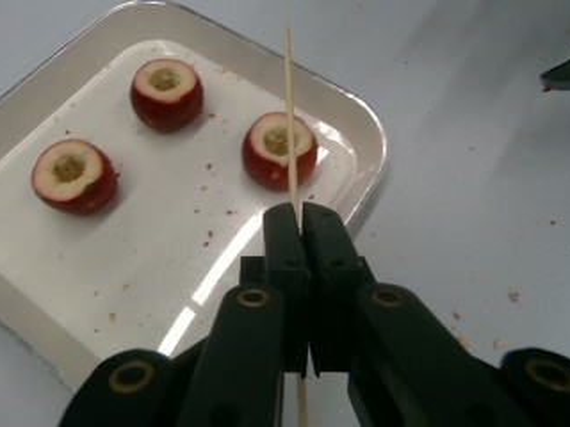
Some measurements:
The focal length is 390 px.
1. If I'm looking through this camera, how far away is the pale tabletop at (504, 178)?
0.177 m
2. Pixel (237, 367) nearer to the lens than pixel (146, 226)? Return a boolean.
true
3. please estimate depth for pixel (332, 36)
0.207 m
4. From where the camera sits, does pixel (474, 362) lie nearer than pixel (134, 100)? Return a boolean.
true
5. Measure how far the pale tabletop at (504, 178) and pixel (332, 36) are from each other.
0.111 m
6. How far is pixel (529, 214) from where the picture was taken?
0.171 m
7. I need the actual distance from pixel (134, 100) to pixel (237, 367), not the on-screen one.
0.137 m
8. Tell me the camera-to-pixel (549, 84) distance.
0.149 m
